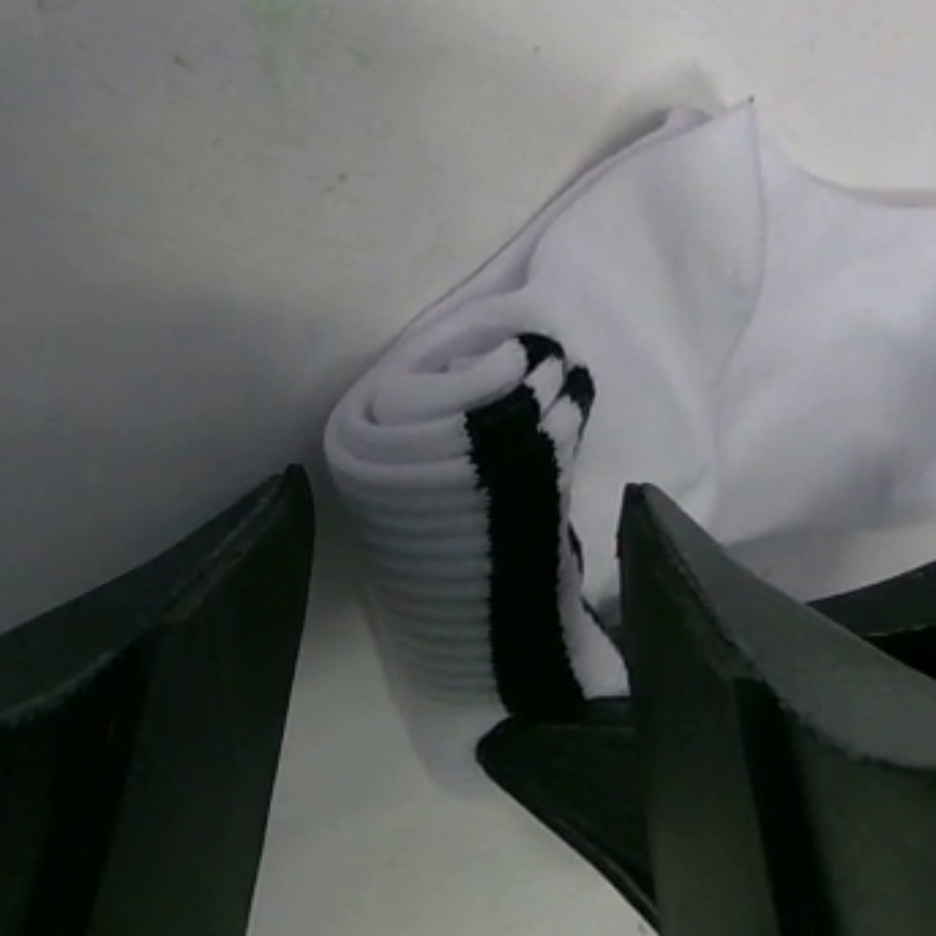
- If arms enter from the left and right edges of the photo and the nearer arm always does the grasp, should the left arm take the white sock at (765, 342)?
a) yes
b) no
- b)
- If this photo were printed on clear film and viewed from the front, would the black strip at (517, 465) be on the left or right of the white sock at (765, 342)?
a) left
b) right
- a)
